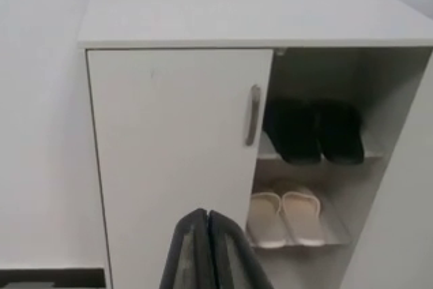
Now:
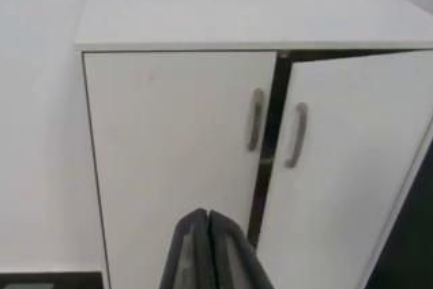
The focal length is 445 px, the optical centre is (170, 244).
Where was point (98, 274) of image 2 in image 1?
[100, 270]
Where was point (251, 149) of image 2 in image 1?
[248, 144]
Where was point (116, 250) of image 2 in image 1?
[118, 245]
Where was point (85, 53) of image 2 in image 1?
[88, 51]
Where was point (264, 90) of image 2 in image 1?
[261, 86]
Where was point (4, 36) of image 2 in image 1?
[9, 36]
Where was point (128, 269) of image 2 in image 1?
[129, 263]
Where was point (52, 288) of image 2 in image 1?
[54, 285]
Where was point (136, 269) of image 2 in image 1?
[137, 263]
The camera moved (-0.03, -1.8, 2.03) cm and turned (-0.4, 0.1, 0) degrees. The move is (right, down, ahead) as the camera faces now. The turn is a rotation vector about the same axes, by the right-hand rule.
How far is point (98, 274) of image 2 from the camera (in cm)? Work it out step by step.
Same point in image 1: (100, 270)
Lens distortion: small
With the camera's turn undone = (100, 270) rotated by (0.4, -0.1, 0) degrees = (99, 267)
Shift in y = 267 - 274 = -7 px, too small to triangulate
Depth by eye ≈ 135.2 cm
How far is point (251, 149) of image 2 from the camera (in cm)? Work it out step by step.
Same point in image 1: (248, 144)
Lens distortion: small
With the camera's turn undone = (248, 144) rotated by (0.4, -0.1, 0) degrees = (247, 141)
Shift in y = 141 - 149 = -8 px, too small to triangulate
Depth by eye ≈ 72.6 cm
